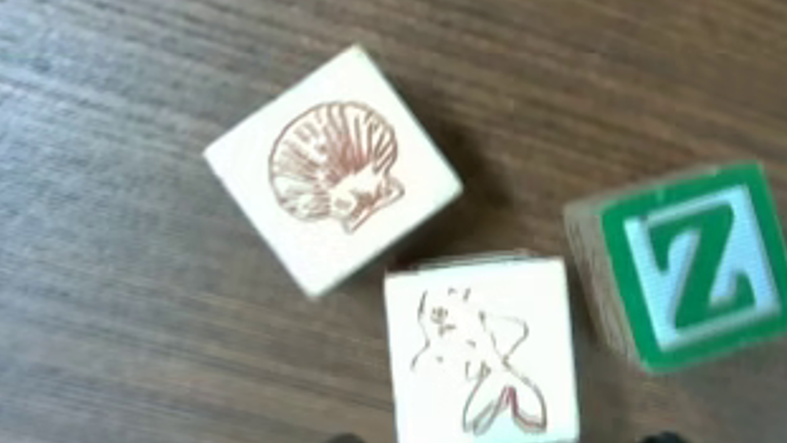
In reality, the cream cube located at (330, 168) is 3.0 cm wide.
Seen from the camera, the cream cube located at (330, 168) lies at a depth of 13.1 cm.
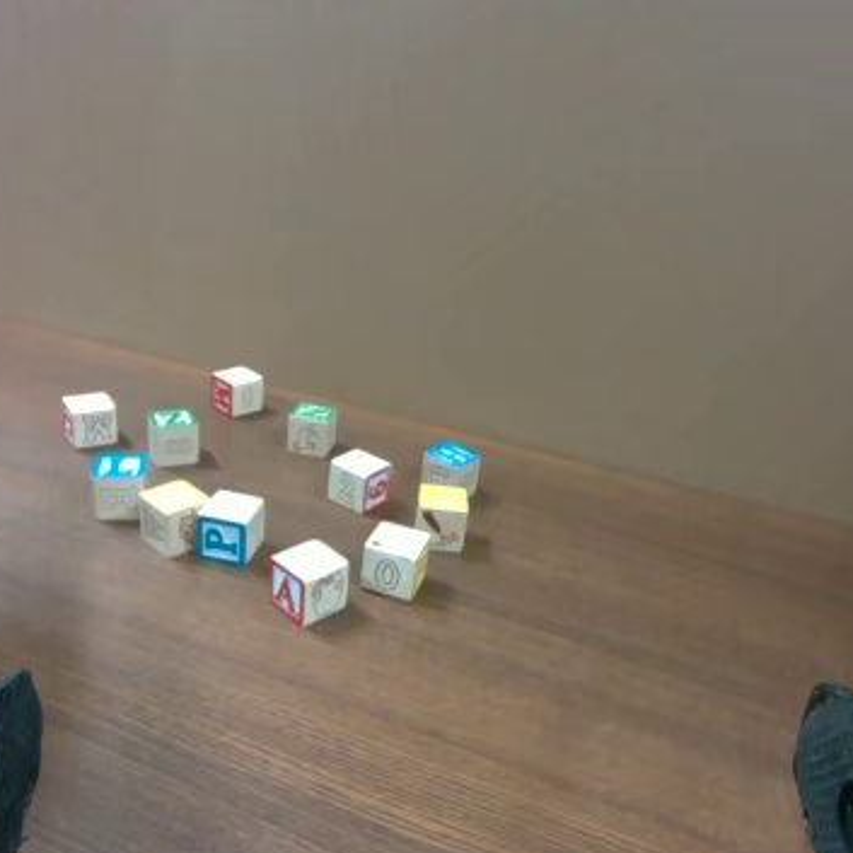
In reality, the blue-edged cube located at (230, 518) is 3.6 cm wide.
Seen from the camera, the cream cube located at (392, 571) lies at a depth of 42.6 cm.
